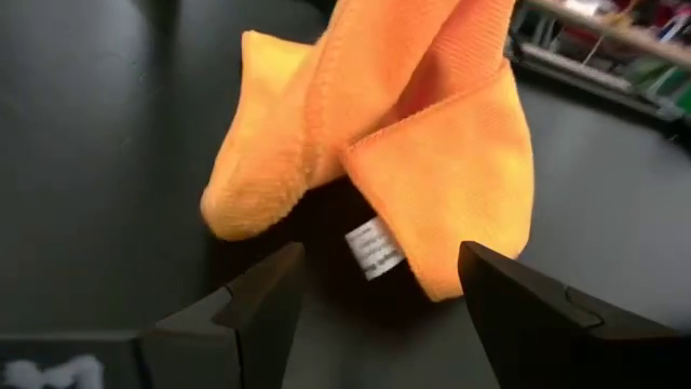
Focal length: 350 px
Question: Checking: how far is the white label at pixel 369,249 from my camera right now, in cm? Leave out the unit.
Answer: 13.2

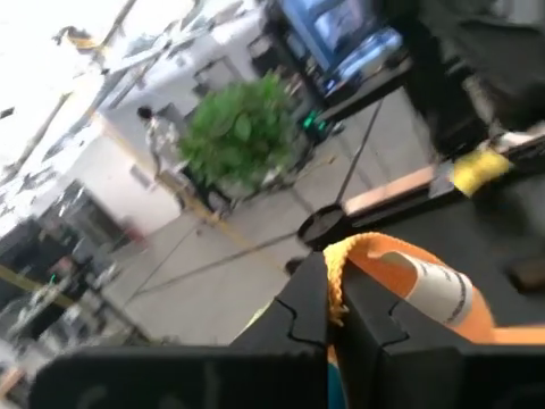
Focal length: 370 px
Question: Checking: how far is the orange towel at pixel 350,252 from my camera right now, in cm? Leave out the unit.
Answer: 10.0

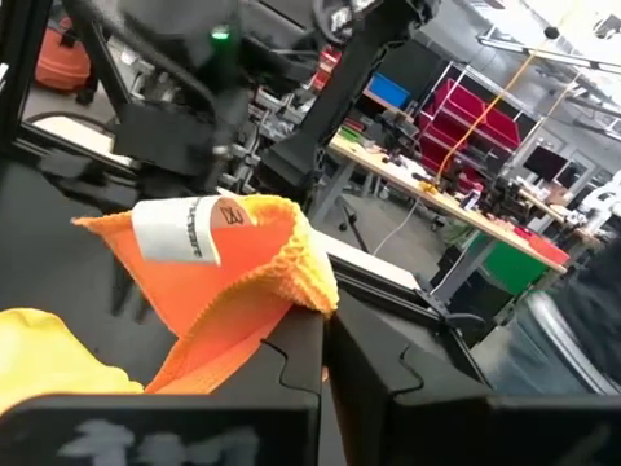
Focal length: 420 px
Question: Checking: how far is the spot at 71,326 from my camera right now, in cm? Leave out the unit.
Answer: 33.9

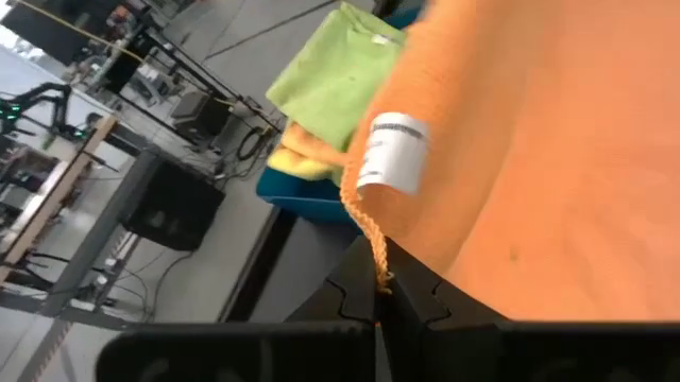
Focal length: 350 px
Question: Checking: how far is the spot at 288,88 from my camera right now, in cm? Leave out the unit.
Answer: 40.2

